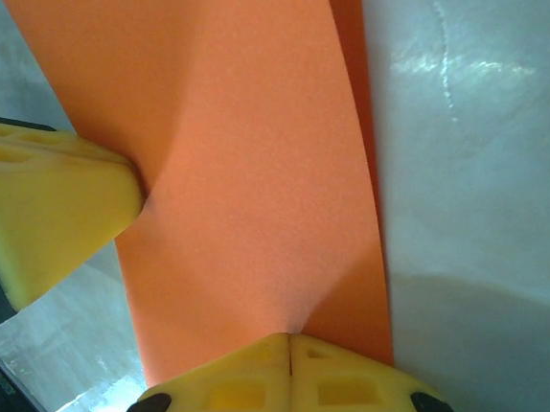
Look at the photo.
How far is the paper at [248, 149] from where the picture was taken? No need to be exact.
8 cm
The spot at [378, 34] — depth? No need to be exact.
6 cm
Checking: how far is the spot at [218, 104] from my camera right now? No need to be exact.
8 cm
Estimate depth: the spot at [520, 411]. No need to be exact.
6 cm
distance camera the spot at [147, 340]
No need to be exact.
14 cm
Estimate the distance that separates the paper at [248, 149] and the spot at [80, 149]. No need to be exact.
6 cm
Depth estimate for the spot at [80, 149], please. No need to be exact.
11 cm
